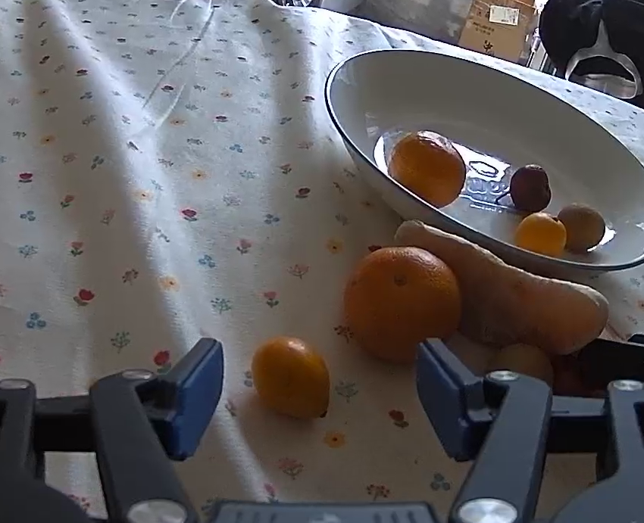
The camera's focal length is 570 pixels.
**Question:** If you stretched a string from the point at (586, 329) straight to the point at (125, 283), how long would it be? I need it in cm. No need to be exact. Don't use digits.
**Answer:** seventeen centimetres

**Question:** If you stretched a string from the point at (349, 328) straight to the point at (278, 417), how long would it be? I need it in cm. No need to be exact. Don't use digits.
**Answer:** five centimetres

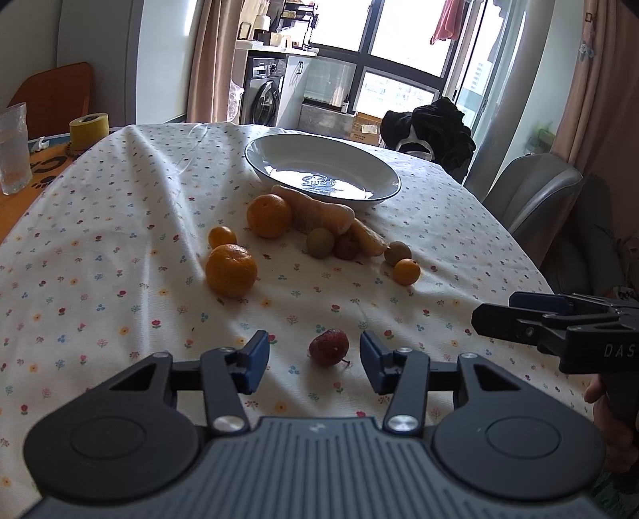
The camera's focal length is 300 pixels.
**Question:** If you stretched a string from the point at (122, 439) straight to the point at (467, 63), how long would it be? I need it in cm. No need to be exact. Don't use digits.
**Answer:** two hundred sixty centimetres

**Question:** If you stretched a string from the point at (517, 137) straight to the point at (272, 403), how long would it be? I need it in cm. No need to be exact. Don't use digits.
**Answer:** one hundred fifty centimetres

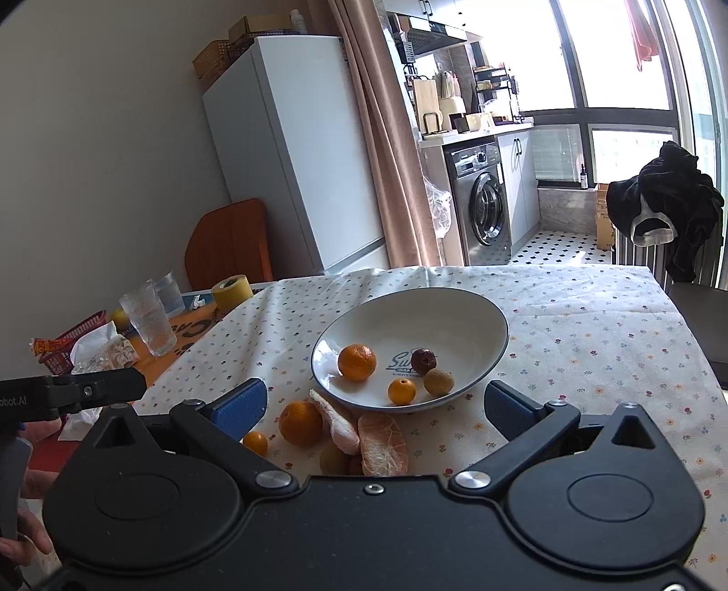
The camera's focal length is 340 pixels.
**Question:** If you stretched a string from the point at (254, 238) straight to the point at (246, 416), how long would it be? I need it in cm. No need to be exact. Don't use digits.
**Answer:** one hundred fifteen centimetres

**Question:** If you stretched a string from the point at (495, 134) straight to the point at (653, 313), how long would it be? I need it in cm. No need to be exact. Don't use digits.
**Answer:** one hundred ninety-five centimetres

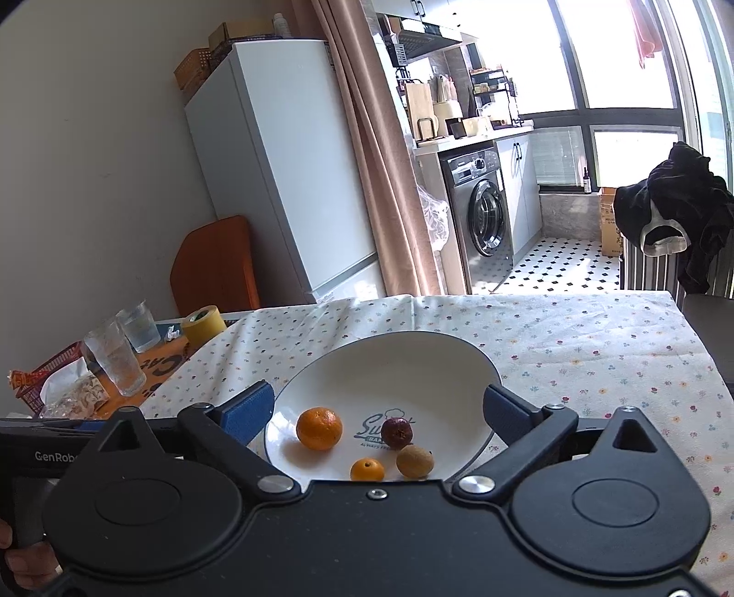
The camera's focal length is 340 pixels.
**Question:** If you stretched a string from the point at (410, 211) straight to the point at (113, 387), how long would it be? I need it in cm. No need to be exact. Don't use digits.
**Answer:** one hundred fifteen centimetres

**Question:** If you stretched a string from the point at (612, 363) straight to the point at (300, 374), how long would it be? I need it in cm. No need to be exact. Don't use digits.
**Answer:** thirty-two centimetres

